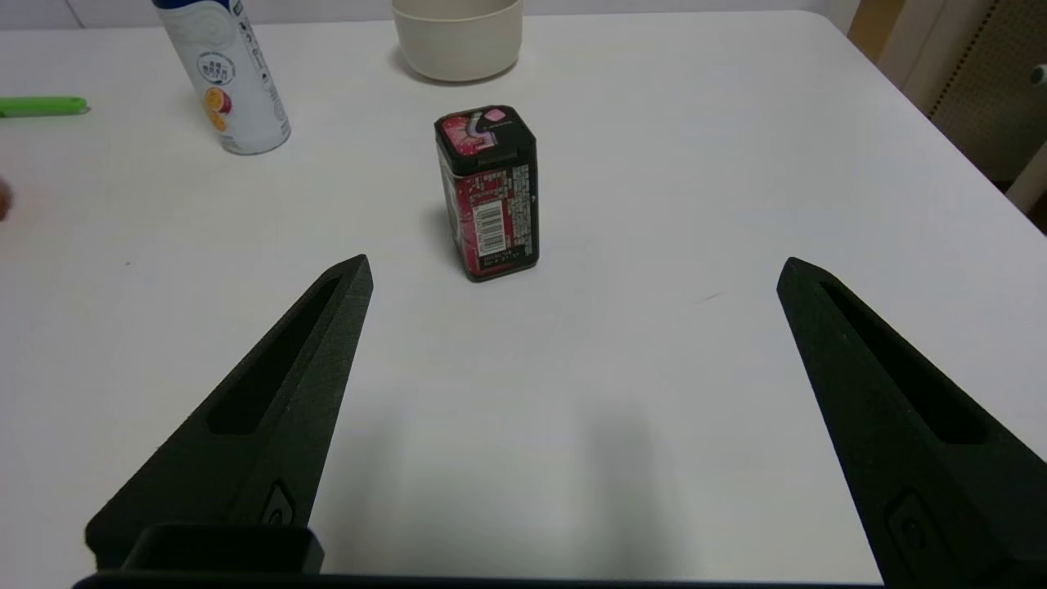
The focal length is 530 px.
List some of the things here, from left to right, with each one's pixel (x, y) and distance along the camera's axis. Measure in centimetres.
1. green pen: [41, 107]; 43.5 cm
2. white can: [215, 42]; 33.5 cm
3. white bowl: [443, 40]; 42.7 cm
4. black and red box: [487, 155]; 24.1 cm

